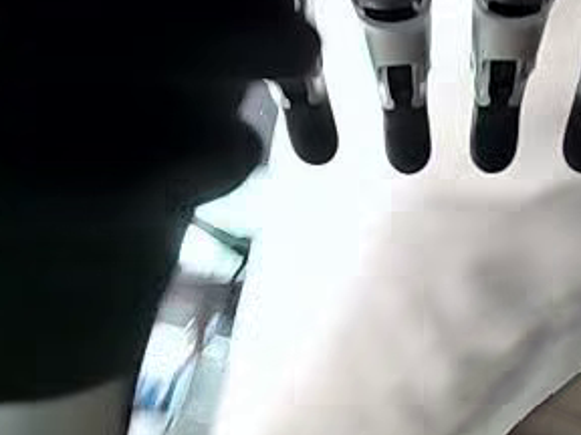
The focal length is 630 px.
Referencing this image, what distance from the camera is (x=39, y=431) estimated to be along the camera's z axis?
0.077 meters

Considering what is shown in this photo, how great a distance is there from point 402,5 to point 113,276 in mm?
80

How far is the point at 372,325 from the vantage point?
41.1cm

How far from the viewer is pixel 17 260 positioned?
2.65 inches

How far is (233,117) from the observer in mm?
73

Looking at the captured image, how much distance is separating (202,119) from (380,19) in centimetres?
7.1

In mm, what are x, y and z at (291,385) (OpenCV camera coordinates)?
(1, 140, 524)

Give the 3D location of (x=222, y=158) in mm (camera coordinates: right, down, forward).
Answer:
(-7, -6, 73)

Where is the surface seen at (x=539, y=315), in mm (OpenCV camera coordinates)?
(136, 53, 330)

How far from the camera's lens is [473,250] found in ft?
1.064

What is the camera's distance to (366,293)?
399 millimetres

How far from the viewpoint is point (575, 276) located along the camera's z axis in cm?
30.5

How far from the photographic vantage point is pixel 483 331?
351 millimetres

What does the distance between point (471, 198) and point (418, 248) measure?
5.1 cm

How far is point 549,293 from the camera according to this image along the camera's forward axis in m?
0.318
